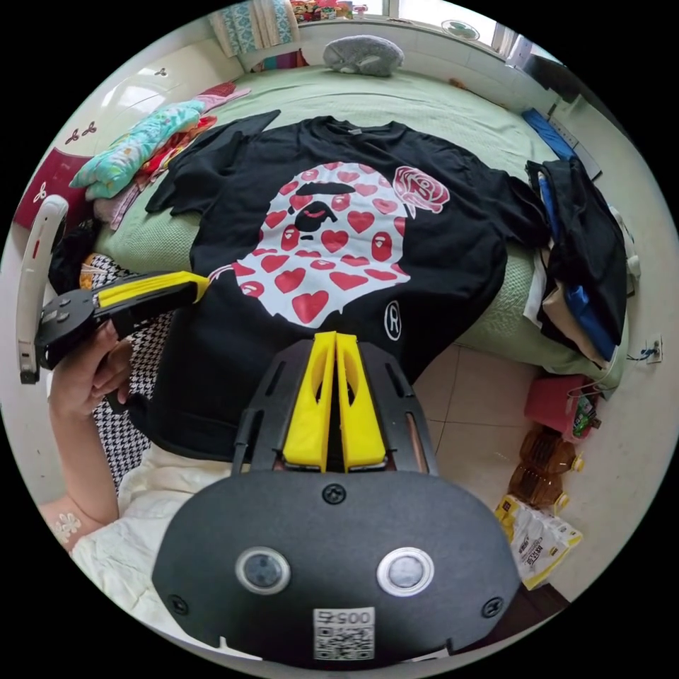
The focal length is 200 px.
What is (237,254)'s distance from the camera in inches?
10.87

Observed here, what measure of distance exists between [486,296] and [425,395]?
545mm

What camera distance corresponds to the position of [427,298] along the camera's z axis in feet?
0.74

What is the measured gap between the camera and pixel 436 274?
24.9 centimetres

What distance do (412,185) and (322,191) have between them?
6.16 inches

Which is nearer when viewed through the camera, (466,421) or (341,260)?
(341,260)

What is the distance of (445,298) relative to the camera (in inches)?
9.21

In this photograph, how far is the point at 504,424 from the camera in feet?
2.17

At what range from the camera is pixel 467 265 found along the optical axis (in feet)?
0.80

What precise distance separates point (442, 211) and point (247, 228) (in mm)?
328

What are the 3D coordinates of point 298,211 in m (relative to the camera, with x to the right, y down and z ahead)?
(-0.064, -0.210, 0.275)

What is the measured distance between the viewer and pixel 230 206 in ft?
0.95

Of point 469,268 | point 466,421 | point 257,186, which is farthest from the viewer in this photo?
point 466,421

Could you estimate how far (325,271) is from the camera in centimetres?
21.8

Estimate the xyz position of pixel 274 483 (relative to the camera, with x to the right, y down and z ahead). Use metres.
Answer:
(-0.018, 0.040, 0.046)

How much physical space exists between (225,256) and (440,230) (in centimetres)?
34.5

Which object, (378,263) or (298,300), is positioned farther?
(378,263)

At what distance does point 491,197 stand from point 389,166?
204mm

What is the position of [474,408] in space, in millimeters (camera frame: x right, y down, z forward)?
(569, 276, 681)

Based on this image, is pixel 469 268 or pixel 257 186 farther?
pixel 257 186

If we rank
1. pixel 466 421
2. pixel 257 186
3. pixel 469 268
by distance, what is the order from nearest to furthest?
pixel 469 268 → pixel 257 186 → pixel 466 421

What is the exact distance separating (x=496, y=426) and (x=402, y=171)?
3.226 ft

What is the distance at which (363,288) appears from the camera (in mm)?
200
